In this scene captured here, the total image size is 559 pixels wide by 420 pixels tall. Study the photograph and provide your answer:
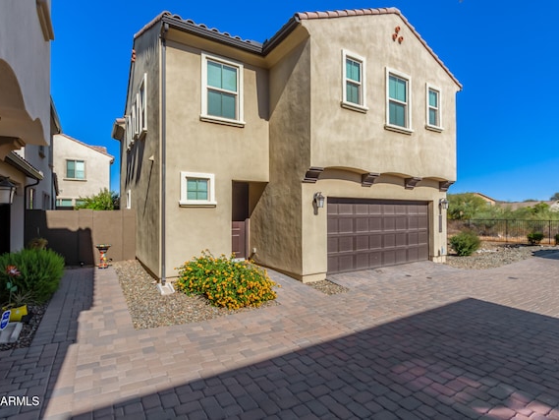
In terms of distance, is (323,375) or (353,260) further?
(353,260)

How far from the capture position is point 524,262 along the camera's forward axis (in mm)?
12537

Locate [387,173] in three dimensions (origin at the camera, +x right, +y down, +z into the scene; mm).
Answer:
(3617, -1215, 10015)

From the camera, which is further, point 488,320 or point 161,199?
point 161,199

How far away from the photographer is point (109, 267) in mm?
10696

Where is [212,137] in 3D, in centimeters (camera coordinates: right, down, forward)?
(-195, -213, 887)

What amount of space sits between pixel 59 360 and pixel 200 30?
820cm

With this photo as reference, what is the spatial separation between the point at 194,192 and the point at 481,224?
25373 millimetres

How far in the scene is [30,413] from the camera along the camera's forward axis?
320 cm

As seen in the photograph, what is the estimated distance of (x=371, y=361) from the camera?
4.29m

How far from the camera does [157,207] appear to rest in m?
8.54

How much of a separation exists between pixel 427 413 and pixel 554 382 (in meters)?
1.99

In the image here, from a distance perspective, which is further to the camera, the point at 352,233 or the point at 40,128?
the point at 352,233

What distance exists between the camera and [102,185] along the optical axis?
25.0m

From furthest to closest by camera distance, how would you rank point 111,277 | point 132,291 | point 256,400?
point 111,277, point 132,291, point 256,400

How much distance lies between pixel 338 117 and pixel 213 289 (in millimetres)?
5756

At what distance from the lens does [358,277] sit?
9.03m

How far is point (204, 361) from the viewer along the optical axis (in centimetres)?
428

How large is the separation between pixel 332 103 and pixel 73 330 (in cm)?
788

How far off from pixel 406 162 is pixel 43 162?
16.5 meters

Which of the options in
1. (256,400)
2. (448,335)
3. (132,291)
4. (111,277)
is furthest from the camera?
(111,277)

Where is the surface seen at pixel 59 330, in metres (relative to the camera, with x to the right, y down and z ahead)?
(-3.84, 2.11, 5.33)

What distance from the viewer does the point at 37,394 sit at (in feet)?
11.6
